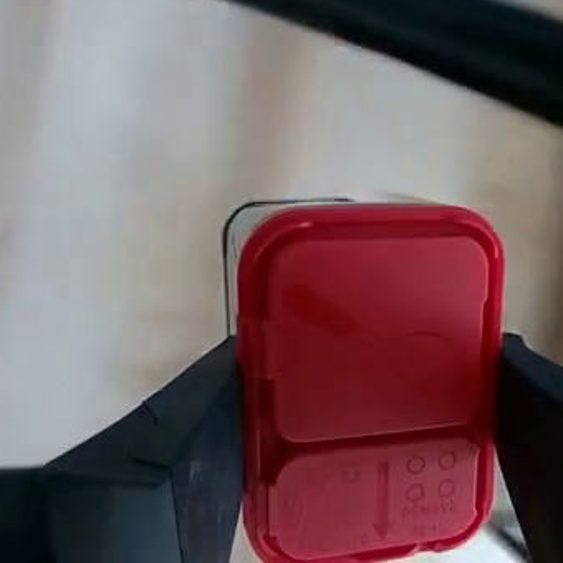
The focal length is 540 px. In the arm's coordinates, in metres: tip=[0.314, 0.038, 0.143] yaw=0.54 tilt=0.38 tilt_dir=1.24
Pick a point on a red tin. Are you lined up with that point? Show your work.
Red tin: at (368, 373)
Spot straight below the gripper: (365, 358)
Offset right in the image: about -0.008 m
Offset up in the image: about 0.004 m
Image right, in the arm's axes = (cos(yaw), sin(yaw)) = (cos(0.54), sin(0.54)) = (0.858, 0.514)
Image up, in the arm's axes = (-sin(yaw), cos(yaw)) = (-0.514, 0.858)
Move = offset right * image right + offset up * image up = -0.008 * (0.858, 0.514) + 0.004 * (-0.514, 0.858) = (-0.009, -0.001) m
Target = tip + move = (0.314, 0.038) + (-0.009, -0.001) = (0.305, 0.037) m
Length of the move = sqrt((-0.009)^2 + (-0.001)^2) = 0.009 m
Lined up (within 0.02 m)? 0.009 < 0.02, so yes
